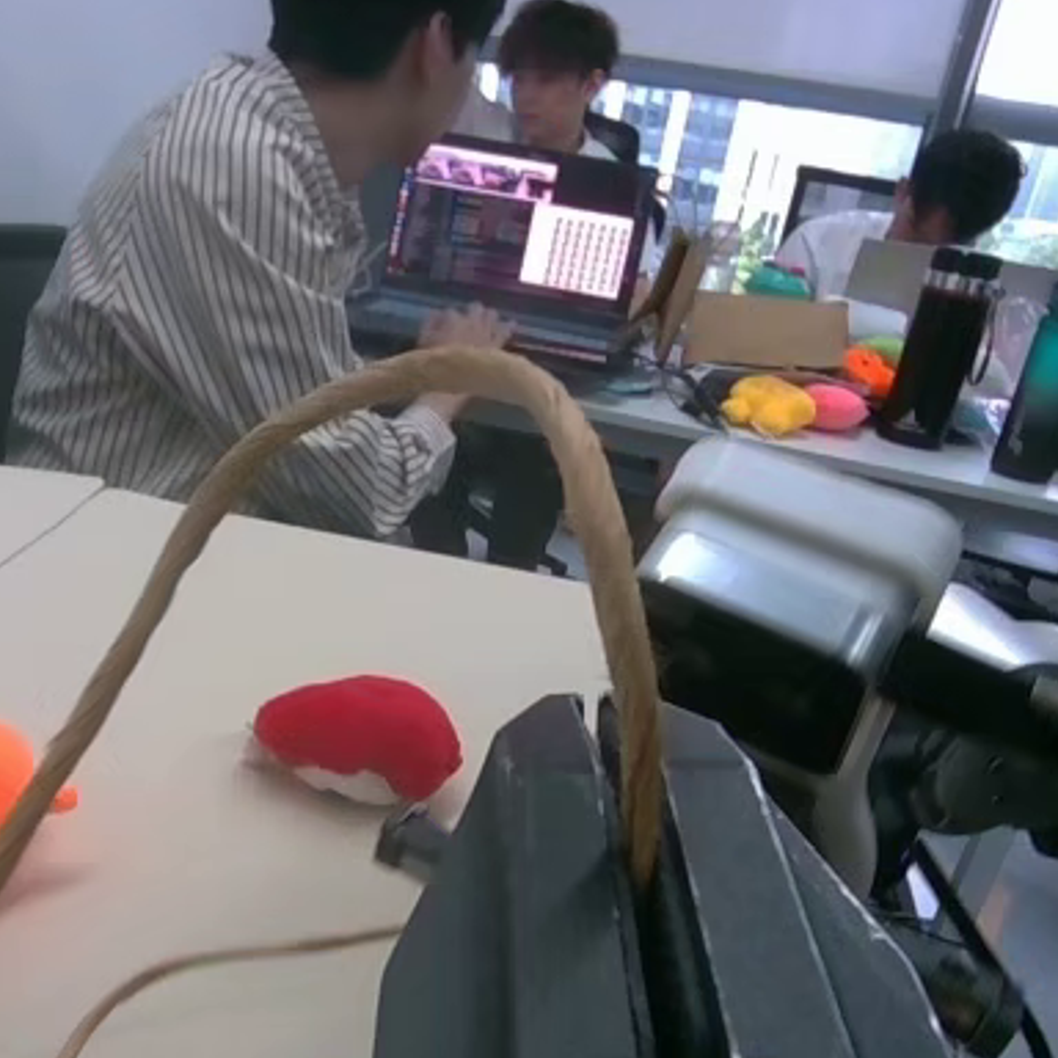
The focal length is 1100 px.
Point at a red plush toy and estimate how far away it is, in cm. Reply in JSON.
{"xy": [373, 739], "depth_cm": 41.8}
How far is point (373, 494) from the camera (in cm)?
101.9
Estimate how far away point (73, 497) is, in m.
0.687
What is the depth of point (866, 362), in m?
1.228
